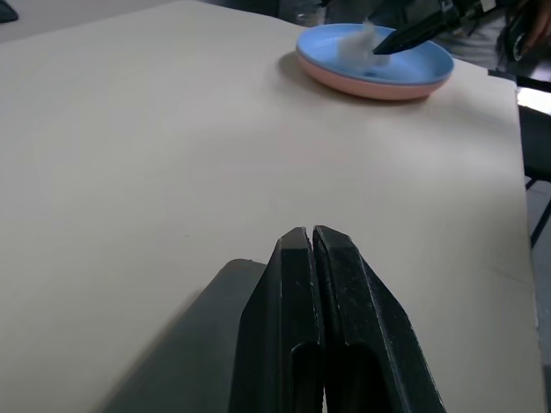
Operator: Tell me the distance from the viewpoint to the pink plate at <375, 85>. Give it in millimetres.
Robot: 353 millimetres
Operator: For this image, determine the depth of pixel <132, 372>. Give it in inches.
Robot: 5.8 inches
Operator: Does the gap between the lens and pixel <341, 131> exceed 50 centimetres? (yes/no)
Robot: no
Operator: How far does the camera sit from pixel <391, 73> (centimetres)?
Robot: 42.3 centimetres
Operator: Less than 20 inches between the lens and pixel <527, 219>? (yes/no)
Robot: yes
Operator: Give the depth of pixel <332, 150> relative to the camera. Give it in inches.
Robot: 11.7 inches
